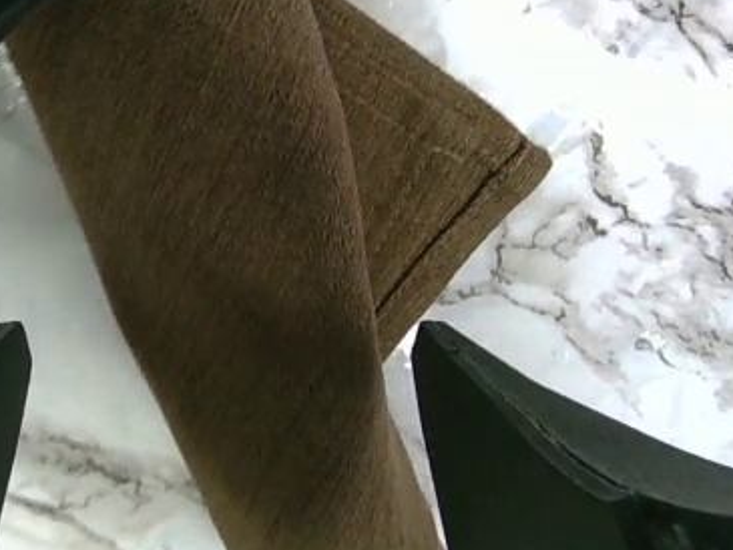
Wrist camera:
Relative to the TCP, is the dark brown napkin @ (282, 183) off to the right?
Yes.
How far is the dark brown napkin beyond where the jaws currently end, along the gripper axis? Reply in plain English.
1.4 centimetres in the pointing direction.
